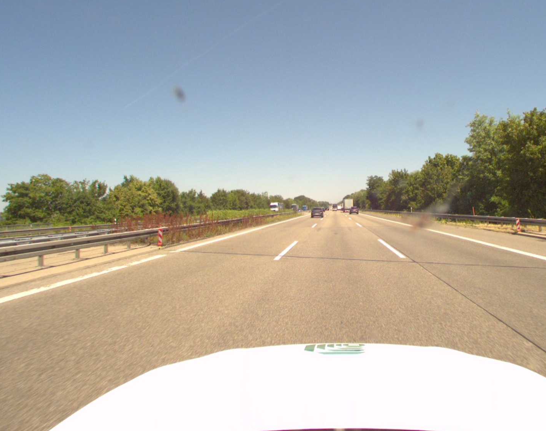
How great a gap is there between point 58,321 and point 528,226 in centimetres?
1946

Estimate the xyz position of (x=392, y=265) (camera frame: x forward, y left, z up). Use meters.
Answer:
(8.93, -3.02, -1.24)

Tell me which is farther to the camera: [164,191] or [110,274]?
[164,191]

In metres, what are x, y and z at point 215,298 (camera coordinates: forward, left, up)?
(6.42, 0.89, -1.35)

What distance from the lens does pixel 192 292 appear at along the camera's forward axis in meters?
6.95

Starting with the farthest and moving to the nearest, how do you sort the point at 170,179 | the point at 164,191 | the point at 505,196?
1. the point at 170,179
2. the point at 164,191
3. the point at 505,196

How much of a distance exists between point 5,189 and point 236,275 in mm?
52766

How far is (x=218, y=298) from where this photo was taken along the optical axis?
643 centimetres

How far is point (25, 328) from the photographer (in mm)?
5335

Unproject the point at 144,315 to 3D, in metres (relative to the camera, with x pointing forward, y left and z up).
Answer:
(5.64, 1.75, -1.38)

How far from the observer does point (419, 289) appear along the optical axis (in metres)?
6.22

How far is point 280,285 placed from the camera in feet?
23.6

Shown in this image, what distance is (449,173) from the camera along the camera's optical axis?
1904 inches

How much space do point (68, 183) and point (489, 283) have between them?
6099 centimetres

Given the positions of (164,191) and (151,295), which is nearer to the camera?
(151,295)

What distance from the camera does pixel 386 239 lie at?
1581 centimetres

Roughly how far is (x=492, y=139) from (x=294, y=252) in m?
25.4

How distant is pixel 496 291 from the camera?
5.82m

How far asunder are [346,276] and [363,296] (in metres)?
1.79

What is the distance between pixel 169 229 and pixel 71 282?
779cm

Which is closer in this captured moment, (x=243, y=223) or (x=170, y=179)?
(x=243, y=223)

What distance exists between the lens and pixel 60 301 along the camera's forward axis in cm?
683

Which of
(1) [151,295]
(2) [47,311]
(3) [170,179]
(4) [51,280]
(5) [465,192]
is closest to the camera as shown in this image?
(2) [47,311]
